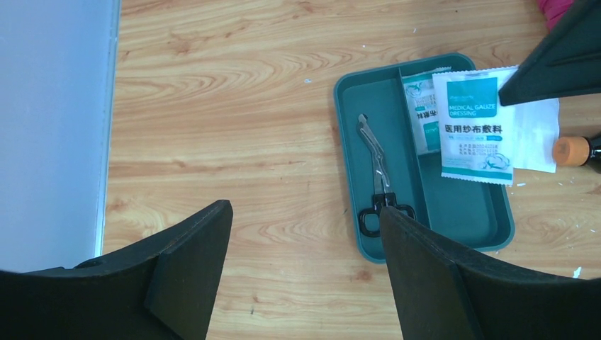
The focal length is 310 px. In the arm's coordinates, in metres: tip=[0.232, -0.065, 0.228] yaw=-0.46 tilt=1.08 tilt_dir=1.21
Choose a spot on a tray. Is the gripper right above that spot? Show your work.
Tray: at (472, 219)
Where the gripper would land: (337, 226)
Gap right in the image ~ 0.147 m
Gap up in the image ~ 0.009 m
Image right, in the arm's axes = (cos(yaw), sin(yaw)) = (cos(-0.46), sin(-0.46)) = (0.896, -0.444)
Image up, in the arm's axes = (-sin(yaw), cos(yaw)) = (0.444, 0.896)
Move = gap right * image right + gap up * image up = 0.147 * (0.896, -0.444) + 0.009 * (0.444, 0.896) = (0.136, -0.057) m
Target = tip + move = (0.232, -0.065) + (0.136, -0.057) = (0.368, -0.122) m
Distance to move = sqrt(0.136**2 + (-0.057)**2) = 0.147 m
Lined up (within 0.02 m)? 0.147 >= 0.02, so no
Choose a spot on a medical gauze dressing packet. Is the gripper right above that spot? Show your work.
Medical gauze dressing packet: at (474, 120)
Where the gripper would land: (337, 226)
Gap right in the image ~ 0.118 m
Gap up in the image ~ 0.082 m
Image right, in the arm's axes = (cos(yaw), sin(yaw)) = (cos(-0.46), sin(-0.46)) = (0.896, -0.444)
Image up, in the arm's axes = (-sin(yaw), cos(yaw)) = (0.444, 0.896)
Move = gap right * image right + gap up * image up = 0.118 * (0.896, -0.444) + 0.082 * (0.444, 0.896) = (0.142, 0.021) m
Target = tip + move = (0.232, -0.065) + (0.142, 0.021) = (0.374, -0.044) m
Distance to move = sqrt(0.142**2 + 0.021**2) = 0.144 m
Lined up (within 0.02 m)? 0.144 >= 0.02, so no
